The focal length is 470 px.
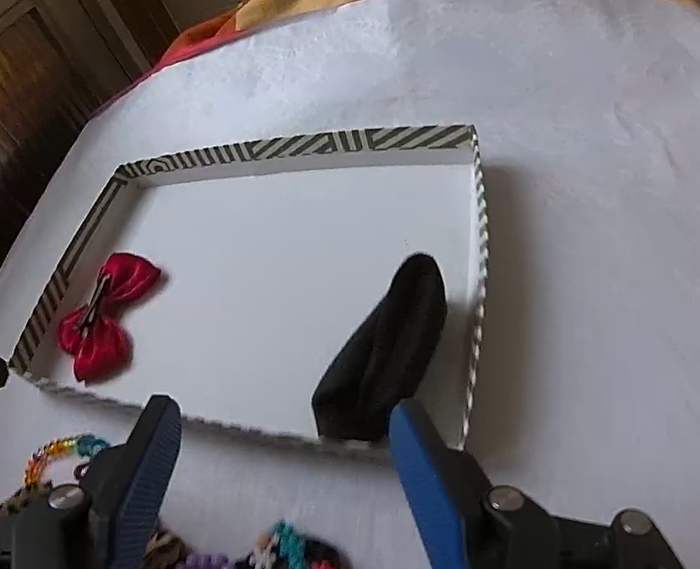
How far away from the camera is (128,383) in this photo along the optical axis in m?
0.292

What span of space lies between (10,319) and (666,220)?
0.568 meters

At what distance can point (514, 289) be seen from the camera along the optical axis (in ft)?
0.889

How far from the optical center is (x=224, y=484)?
0.784 ft

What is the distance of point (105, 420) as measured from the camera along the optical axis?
27.9cm

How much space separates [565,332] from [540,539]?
0.203 meters

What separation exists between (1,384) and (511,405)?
27.8 centimetres

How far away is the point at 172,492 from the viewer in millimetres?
240

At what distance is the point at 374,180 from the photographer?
349 mm

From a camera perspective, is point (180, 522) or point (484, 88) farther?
point (484, 88)

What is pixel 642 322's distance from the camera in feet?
0.778

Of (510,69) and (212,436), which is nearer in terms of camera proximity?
(212,436)

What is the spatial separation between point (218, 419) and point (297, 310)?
0.085m

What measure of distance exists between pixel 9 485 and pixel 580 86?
0.567 meters

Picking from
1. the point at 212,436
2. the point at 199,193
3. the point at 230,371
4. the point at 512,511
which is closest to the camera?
the point at 512,511

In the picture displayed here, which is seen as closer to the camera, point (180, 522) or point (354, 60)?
point (180, 522)

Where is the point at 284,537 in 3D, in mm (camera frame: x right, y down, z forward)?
(-28, 124, 202)

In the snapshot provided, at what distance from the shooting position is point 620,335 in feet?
0.776

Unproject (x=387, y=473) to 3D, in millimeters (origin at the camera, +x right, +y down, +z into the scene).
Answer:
(22, 97, 226)

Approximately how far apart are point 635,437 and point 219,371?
0.822 feet

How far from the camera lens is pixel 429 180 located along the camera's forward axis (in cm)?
33.5

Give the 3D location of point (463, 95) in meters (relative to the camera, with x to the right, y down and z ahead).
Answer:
(0.099, -0.157, 0.363)

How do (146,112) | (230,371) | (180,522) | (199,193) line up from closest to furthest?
(180,522) < (230,371) < (199,193) < (146,112)
